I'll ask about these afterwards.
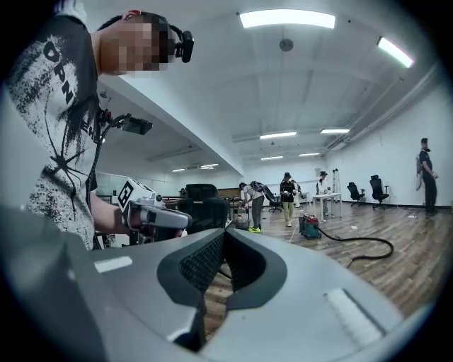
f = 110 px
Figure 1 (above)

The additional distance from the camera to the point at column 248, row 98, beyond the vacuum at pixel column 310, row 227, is 3.1 feet.
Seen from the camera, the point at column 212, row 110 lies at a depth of 9.1 feet.
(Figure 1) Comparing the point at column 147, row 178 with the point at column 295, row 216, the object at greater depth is the point at column 147, row 178.
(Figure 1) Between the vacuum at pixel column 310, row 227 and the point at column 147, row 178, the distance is 24.3 feet.
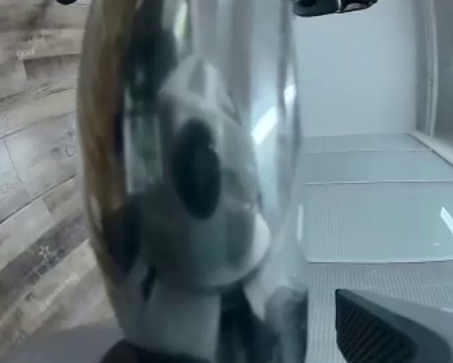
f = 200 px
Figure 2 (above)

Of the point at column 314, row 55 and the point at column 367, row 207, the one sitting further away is the point at column 314, row 55.
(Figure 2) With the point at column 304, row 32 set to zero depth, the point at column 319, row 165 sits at -2.4 feet.
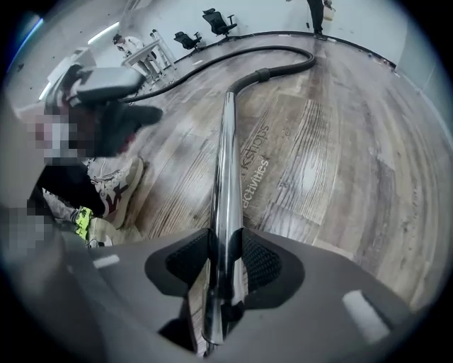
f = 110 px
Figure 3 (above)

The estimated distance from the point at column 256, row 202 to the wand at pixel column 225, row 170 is 0.3 feet.
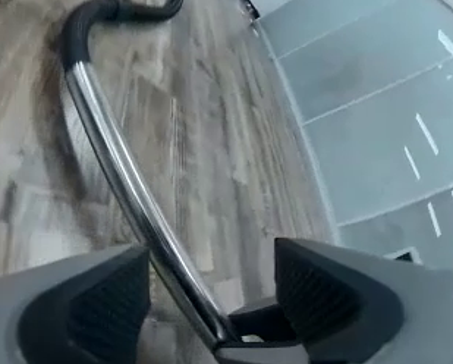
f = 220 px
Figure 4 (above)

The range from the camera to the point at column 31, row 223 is 0.5 feet.
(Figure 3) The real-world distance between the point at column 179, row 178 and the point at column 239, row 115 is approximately 0.8 feet.
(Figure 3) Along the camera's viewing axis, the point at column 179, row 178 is 0.9 feet out.
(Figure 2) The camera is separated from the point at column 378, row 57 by 9.0 feet.
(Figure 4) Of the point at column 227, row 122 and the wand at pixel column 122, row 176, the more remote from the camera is the point at column 227, row 122.
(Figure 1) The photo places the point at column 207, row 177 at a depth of 20.4 feet.
